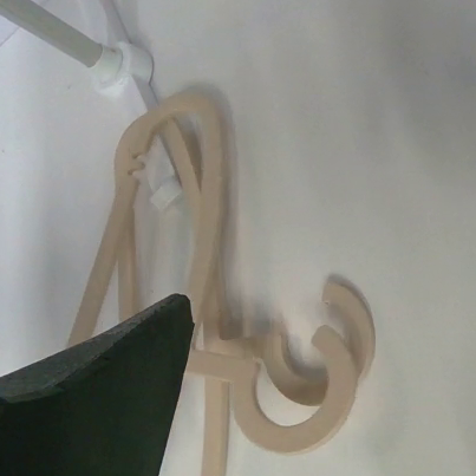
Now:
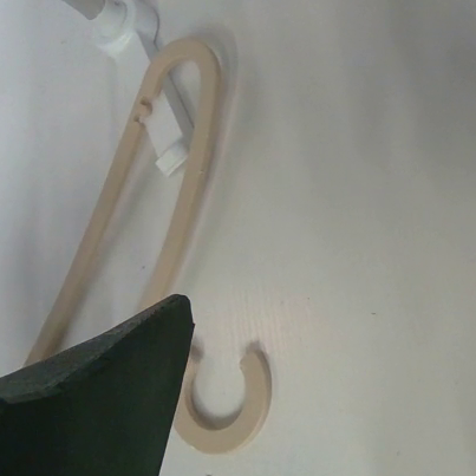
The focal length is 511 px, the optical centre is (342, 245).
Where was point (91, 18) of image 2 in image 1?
[90, 65]
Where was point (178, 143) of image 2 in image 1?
[171, 179]
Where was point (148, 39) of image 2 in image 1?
[143, 82]
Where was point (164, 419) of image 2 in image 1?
on the gripper
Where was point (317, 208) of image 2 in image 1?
[303, 227]
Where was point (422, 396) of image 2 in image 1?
[407, 397]
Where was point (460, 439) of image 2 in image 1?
[444, 436]
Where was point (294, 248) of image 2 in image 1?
[284, 266]
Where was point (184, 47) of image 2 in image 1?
[177, 86]
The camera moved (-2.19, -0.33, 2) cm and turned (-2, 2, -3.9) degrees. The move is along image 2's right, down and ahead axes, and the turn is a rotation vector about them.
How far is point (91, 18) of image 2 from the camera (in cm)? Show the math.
In image 1: (90, 65)
Lens distortion: small
With the camera's turn undone = (90, 65) rotated by (2, -2, 3.9) degrees = (78, 23)
Disparity in x = 78 - 91 = -13 px
Pixels from centre = 78 - 342 = -264 px
Depth = (focal length * move right - pixels from centre * move ahead) / disparity = (511 * (-2.19) - (-264) * 2) / (-13) = (-1119.09 - (-528)) / (-13) = -591.09 / (-13) = 45.5 cm
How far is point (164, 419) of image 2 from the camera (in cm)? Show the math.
In image 1: it moves with the camera, so can't triangulate
Depth ~ 12.6 cm
